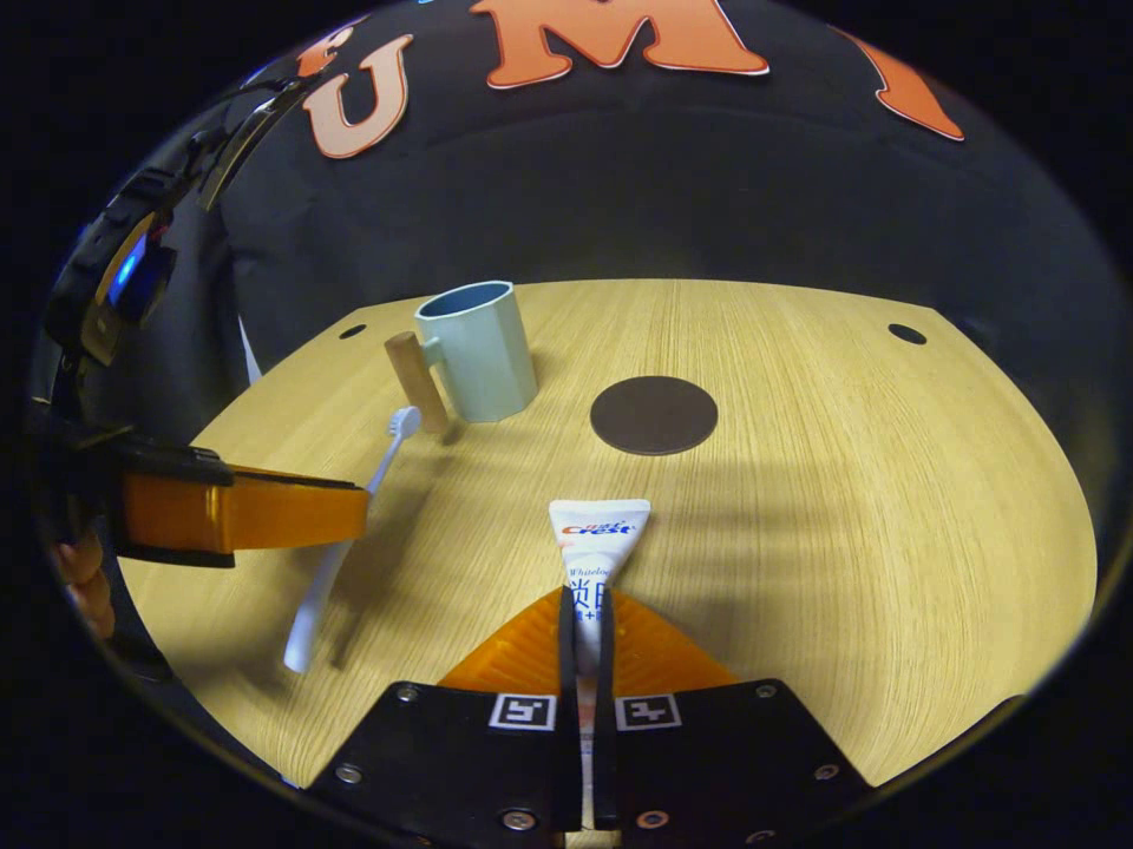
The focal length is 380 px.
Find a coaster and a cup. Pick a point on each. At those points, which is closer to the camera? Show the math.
Coaster: pixel (653, 415), depth: about 27.4 cm
Cup: pixel (476, 348), depth: about 24.7 cm
Depths: 24.7 < 27.4
Closer to the camera: cup
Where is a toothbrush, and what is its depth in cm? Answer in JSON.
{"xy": [312, 616], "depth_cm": 12.3}
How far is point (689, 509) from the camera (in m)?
0.207
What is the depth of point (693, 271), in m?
0.488
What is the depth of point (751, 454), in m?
0.233
